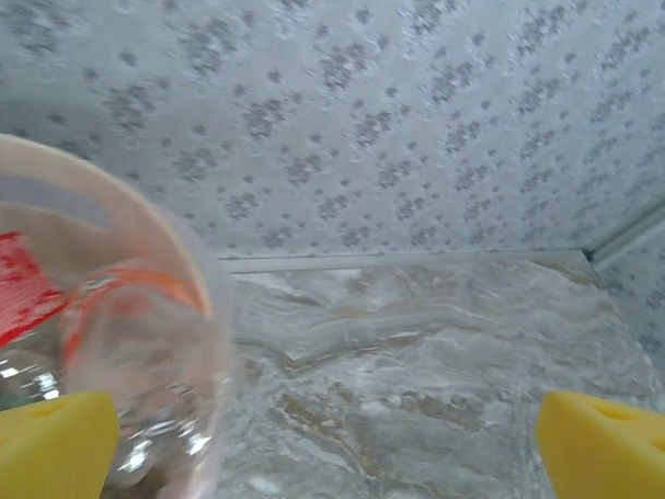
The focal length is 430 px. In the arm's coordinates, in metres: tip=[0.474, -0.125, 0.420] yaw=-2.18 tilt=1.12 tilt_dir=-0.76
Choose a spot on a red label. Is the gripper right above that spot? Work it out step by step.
Red label: pixel (2, 292)
Spot straight below the gripper: below the image
Gap right in the image ≈ -0.124 m
Gap up in the image ≈ 0.079 m
Image right, in the arm's axes = (cos(yaw), sin(yaw)) = (cos(-2.18), sin(-2.18)) = (-0.572, -0.820)
Image up, in the arm's axes = (-sin(yaw), cos(yaw)) = (0.820, -0.572)
Move = gap right * image right + gap up * image up = -0.124 * (-0.572, -0.820) + 0.079 * (0.820, -0.572) = (0.136, 0.056) m
Goal = tip + move = (0.474, -0.125) + (0.136, 0.056) = (0.610, -0.069) m
Distance to move = sqrt(0.136^2 + 0.056^2) = 0.147 m
Lined up (within 0.02 m)? 0.147 >= 0.02, so no
